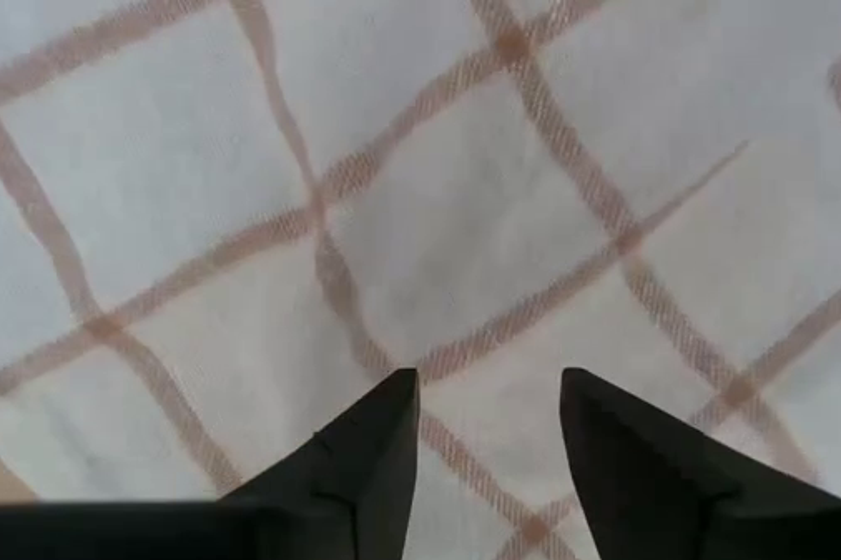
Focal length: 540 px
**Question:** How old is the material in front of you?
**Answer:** I can't tell its age from a photo.

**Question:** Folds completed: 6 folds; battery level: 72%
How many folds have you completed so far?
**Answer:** I have completed 6 folds.

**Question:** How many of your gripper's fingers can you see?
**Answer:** I can see two gripper fingers.

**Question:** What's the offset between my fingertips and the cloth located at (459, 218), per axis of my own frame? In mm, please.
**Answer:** 7 mm left; 29 mm up; 39 mm forward

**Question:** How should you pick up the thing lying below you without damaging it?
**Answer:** Pinch a loose fold gently and lift slowly so that it doesn't snag or tear.

